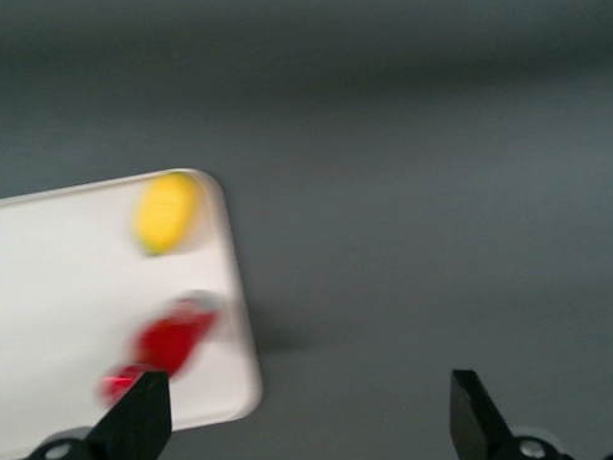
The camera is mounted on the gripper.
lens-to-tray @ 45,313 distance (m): 0.509
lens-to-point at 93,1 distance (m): 0.489
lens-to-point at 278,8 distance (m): 0.486
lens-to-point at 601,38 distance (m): 0.483
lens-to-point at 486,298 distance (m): 0.505
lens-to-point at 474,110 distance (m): 0.491
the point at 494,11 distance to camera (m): 0.483
